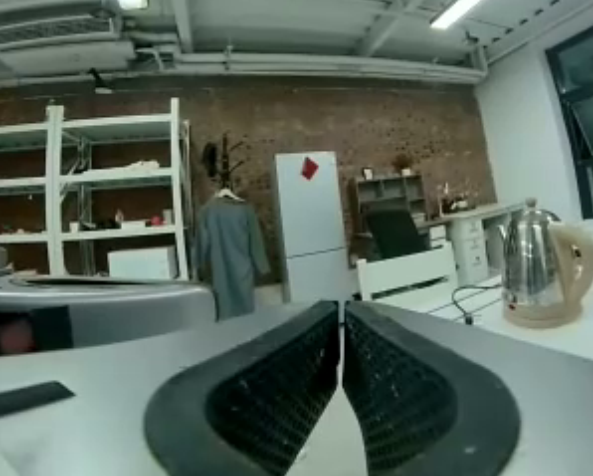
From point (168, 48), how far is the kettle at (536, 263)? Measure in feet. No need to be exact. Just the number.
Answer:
10
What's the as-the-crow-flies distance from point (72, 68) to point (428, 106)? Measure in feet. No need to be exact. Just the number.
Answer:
13
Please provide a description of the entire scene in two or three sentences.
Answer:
The photo shows an indoor room with a brick wall, white shelving on the left, a hanging grey garment and a pale refrigerator bearing a red diamond-shaped decoration. A shiny metal kettle with a beige handle stands on a white surface at the right, near a white chair. The dark jaws of a gripper extend into the view from the bottom.
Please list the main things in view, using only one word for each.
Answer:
Kettle, refrigerator, shelves, coat, chair, cable, gripper
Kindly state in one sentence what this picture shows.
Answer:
The picture shows a gripper's view of a brick-walled room containing a metal kettle, a refrigerator, white shelves and a hanging grey garment.
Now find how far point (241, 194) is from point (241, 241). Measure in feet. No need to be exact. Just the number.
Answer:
2
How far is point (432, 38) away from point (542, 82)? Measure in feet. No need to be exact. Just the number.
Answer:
5
